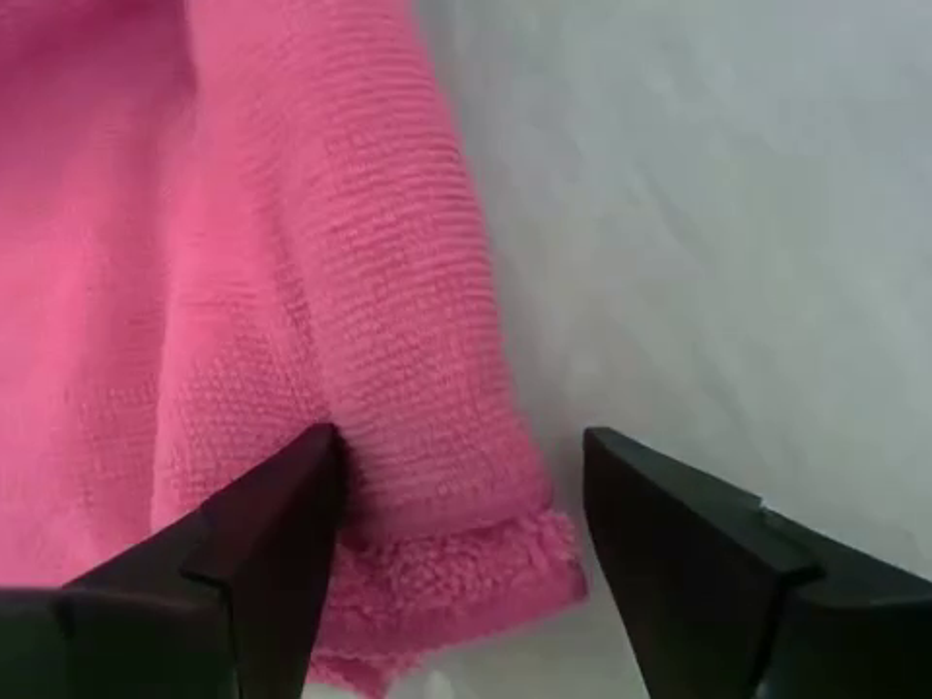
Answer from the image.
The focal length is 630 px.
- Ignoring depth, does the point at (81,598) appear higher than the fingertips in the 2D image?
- No.
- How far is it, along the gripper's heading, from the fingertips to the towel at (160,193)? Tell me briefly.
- Around 42 mm to go.
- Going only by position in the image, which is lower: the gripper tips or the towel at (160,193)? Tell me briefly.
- In the image, the gripper tips appear lower than the towel at (160,193).
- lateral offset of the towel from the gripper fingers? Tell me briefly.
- Something like 64 mm to the left.
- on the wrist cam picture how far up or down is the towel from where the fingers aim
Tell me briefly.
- Target offset 42 mm up.
